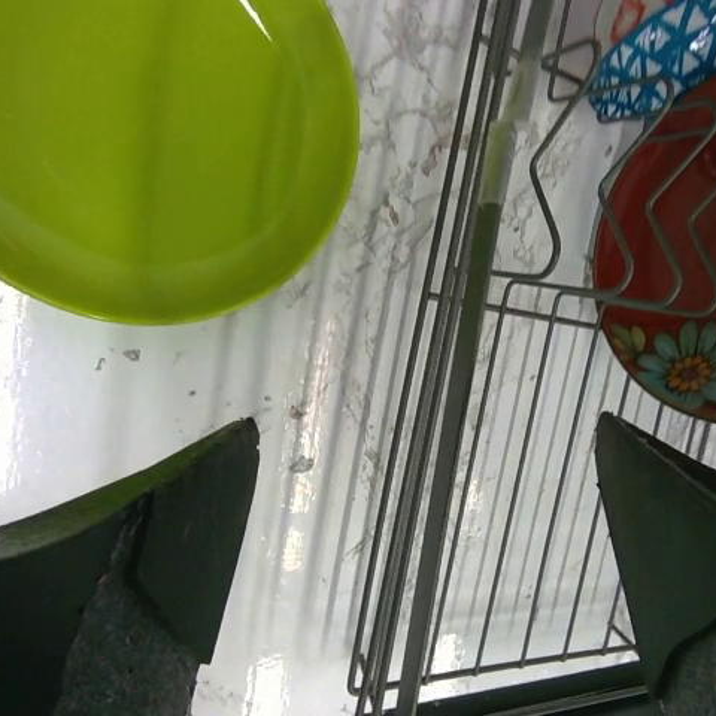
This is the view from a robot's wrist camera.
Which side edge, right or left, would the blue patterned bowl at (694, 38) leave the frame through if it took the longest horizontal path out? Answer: left
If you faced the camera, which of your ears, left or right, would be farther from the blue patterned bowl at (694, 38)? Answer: right
